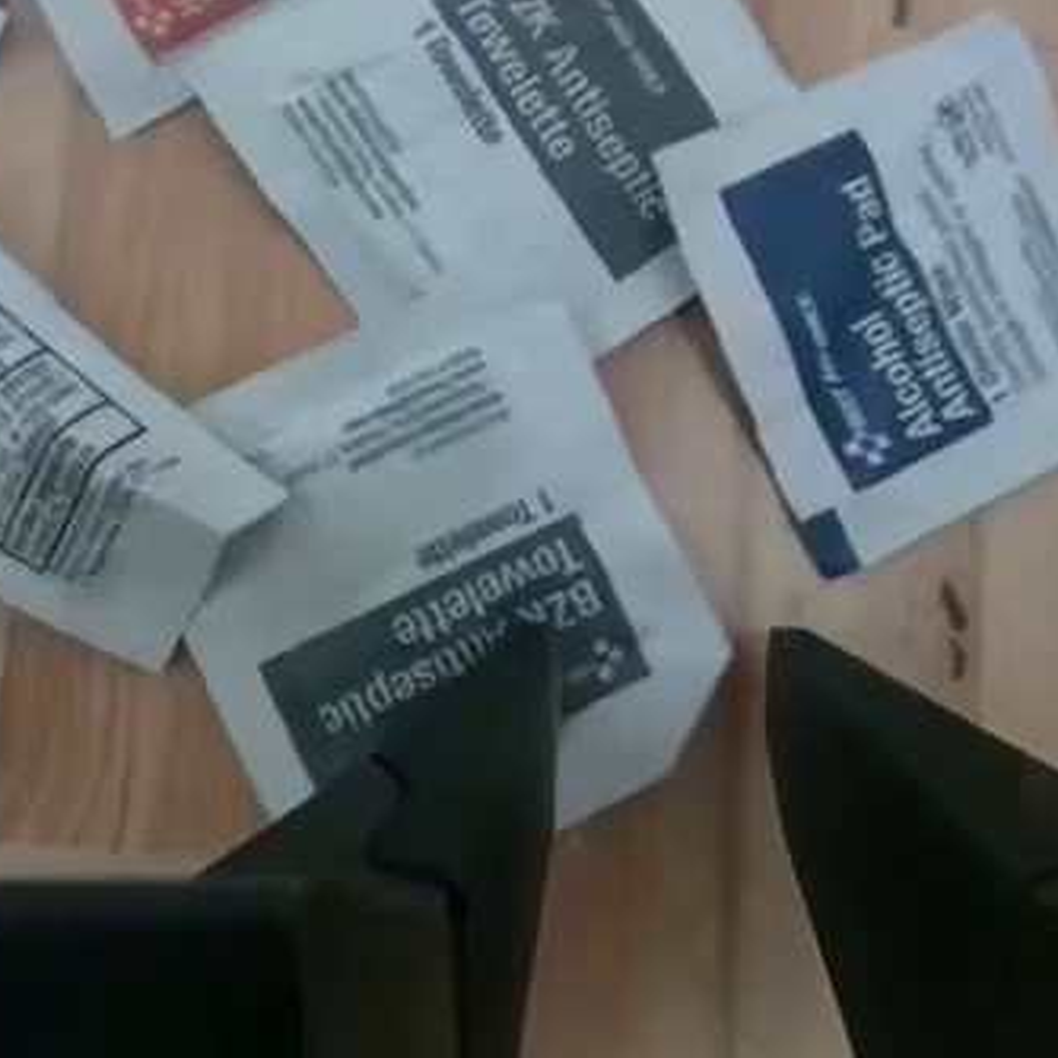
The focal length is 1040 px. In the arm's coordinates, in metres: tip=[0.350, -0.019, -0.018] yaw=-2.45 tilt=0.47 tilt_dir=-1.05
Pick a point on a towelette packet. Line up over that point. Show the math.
Towelette packet: pixel (446, 602)
Going straight down, the gripper lands at: (664, 665)
Error right in the picture ≈ -0.023 m
Error up in the picture ≈ 0.006 m
Picture right, in the arm's axes = (cos(yaw), sin(yaw)) = (cos(-2.45), sin(-2.45)) = (-0.770, -0.638)
Picture up, in the arm's axes = (-sin(yaw), cos(yaw)) = (0.638, -0.770)
Move = error right * picture right + error up * picture up = -0.023 * (-0.770, -0.638) + 0.006 * (0.638, -0.770) = (0.022, 0.010) m
Goal = tip + move = (0.350, -0.019) + (0.022, 0.010) = (0.372, -0.009) m
Length of the move = sqrt(0.022^2 + 0.010^2) = 0.024 m
Lined up before the move (within 0.02 m)? 0.024 >= 0.02, so no
